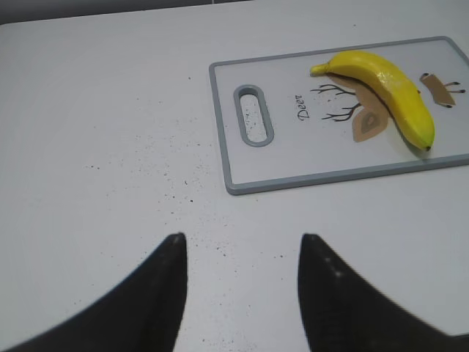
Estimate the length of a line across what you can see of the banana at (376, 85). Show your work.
Real size: about 15.3 cm
Edges: (333, 56), (434, 125)
Apparent size = sqrt((434 - 333)^2 + (125 - 56)^2) = 122 px
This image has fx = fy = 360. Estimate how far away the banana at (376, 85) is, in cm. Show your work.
Depth = focal length * real size / apparent size = 360 * 15.3 / 122 = 45.1 cm
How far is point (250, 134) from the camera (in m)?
0.430
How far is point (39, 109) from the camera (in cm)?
47.4
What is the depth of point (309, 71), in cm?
48.9
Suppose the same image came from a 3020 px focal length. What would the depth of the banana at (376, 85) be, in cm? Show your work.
Depth = focal length * real size / apparent size = 3020 * 15.3 / 122 = 378.7 cm
